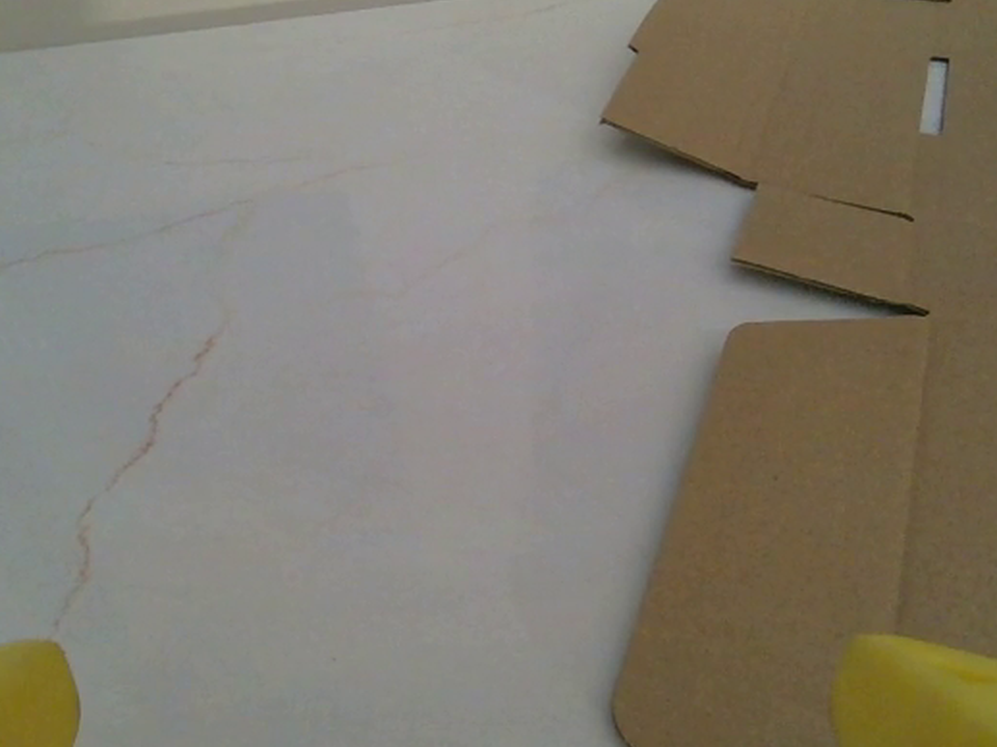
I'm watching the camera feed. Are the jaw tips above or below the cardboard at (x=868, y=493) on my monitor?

Below.

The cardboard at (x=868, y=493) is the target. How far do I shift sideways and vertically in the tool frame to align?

Right by 3.9 in / down by 1.0 in.

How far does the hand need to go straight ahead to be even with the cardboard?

3.1 in.

